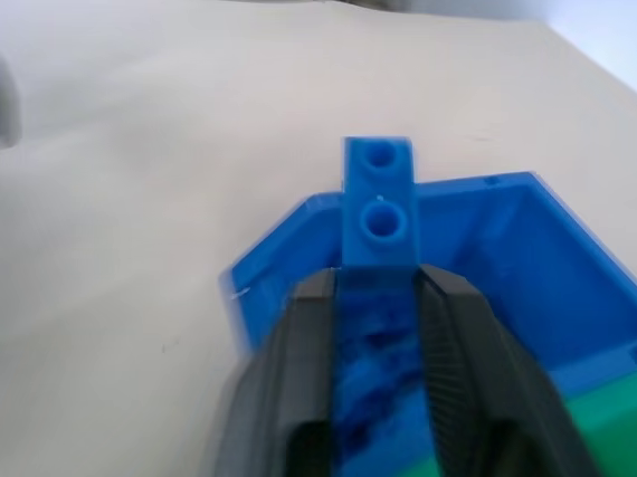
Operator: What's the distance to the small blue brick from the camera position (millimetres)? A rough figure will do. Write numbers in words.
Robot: one hundred two millimetres
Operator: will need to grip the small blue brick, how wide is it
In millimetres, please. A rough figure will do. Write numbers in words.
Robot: sixteen millimetres
